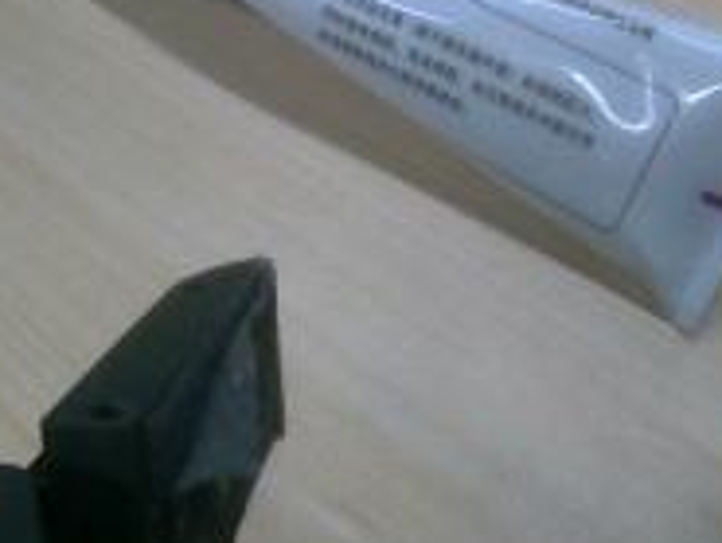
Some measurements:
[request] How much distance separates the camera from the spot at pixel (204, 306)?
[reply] 86 mm.
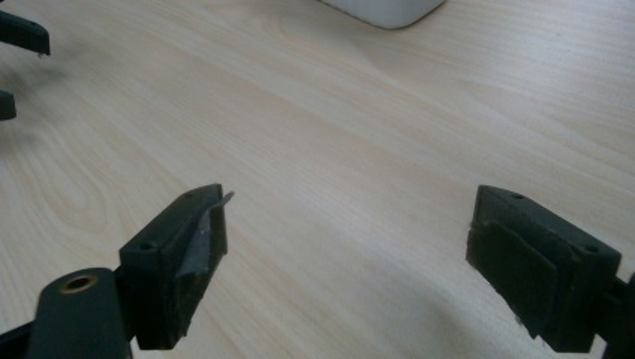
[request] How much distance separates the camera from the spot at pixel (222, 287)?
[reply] 150 mm.
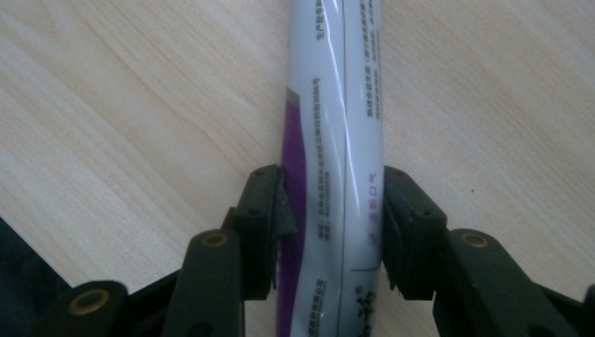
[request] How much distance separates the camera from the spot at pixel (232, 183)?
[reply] 120 mm.
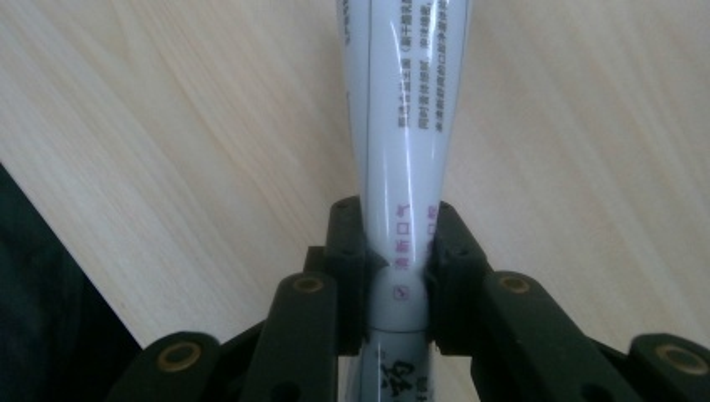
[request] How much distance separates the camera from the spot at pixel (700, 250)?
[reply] 170 mm.
